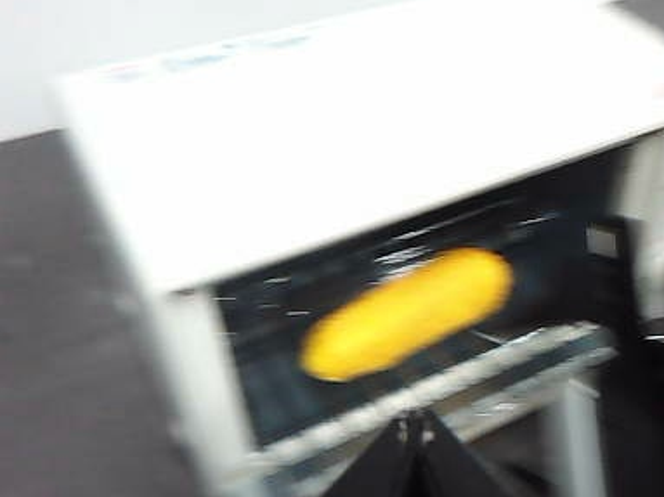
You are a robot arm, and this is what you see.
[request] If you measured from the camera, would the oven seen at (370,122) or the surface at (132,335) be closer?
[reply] The oven seen at (370,122) is in front.
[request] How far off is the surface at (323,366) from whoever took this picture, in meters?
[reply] It's about 0.428 meters away.
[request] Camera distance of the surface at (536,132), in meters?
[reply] Somewhere near 0.410 meters.
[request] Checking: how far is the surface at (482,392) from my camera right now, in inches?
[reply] It's 19.9 inches away.
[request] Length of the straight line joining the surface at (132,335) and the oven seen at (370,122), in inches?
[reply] Just about 10.7 inches.
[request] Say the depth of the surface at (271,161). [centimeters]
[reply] Approximately 40.7 centimeters.
